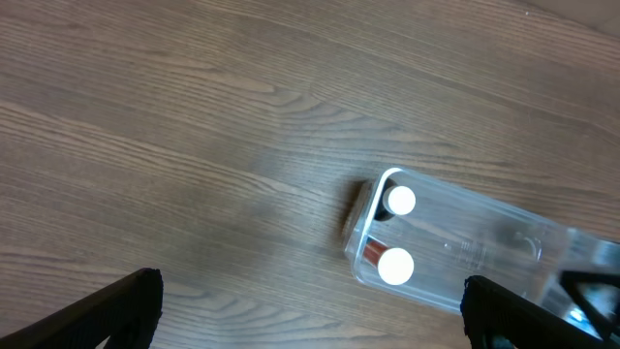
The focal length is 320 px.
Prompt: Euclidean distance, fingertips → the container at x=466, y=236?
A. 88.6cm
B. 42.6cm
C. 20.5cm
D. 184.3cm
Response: B

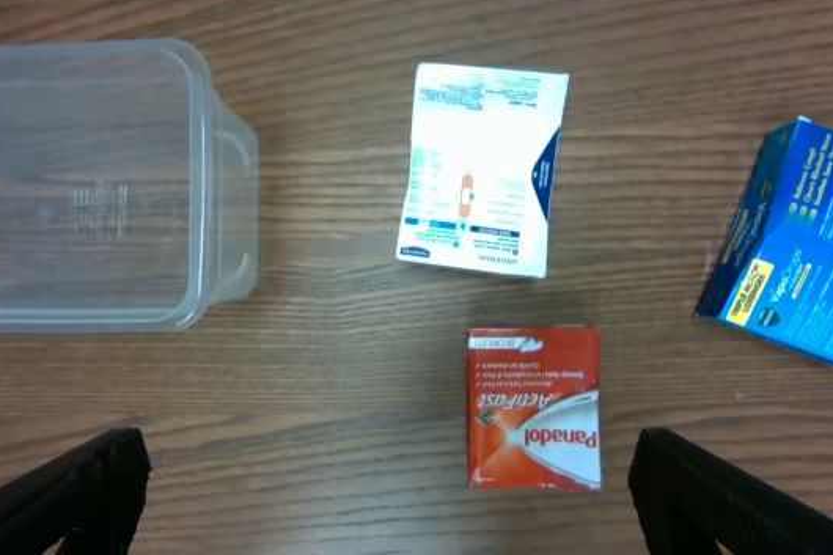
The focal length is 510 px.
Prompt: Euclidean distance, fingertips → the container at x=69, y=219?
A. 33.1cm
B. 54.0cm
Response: A

